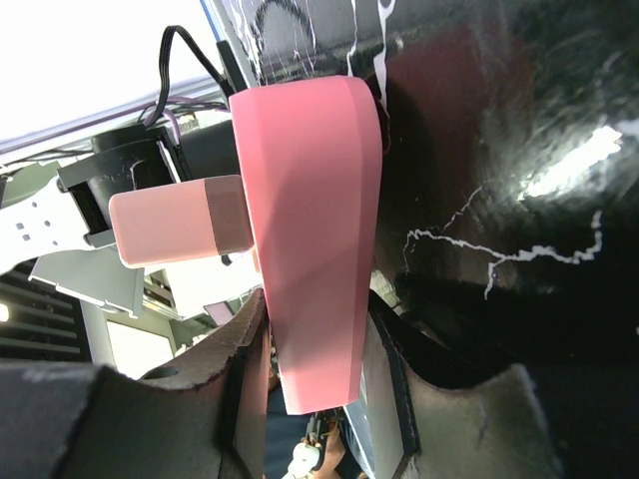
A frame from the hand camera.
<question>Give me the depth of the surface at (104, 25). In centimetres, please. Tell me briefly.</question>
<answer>The depth of the surface at (104, 25) is 51 cm.</answer>
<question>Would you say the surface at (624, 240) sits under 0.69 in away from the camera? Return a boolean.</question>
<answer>False</answer>
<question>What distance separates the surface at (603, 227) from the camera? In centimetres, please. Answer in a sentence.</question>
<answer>The surface at (603, 227) has a depth from the camera of 4 cm.</answer>
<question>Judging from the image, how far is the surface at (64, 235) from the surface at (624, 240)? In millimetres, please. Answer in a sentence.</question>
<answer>The 3D distance between the surface at (64, 235) and the surface at (624, 240) comes to 365 mm.</answer>
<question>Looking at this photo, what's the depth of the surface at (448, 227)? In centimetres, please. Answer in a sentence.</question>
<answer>Looking through the camera, the surface at (448, 227) is about 8 cm away.</answer>
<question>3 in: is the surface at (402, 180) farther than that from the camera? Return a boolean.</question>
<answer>True</answer>
